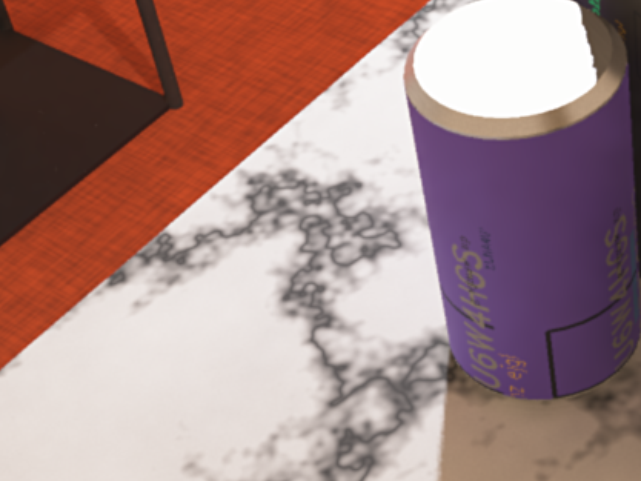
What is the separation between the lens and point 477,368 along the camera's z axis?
524 millimetres

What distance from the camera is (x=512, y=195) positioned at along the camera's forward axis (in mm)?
459

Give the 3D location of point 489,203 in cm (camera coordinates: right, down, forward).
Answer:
(4.9, -1.1, 46.4)

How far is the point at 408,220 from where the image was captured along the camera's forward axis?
1.971ft

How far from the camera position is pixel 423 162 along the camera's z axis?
1.563ft

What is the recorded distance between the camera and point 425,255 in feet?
1.921

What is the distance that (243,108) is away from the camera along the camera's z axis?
6.167ft

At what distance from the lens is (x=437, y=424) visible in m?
0.527

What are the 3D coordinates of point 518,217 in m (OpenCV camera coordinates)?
(0.058, -0.007, 0.465)

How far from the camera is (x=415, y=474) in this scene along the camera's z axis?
514 millimetres

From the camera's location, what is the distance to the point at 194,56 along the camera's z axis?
197.1 cm
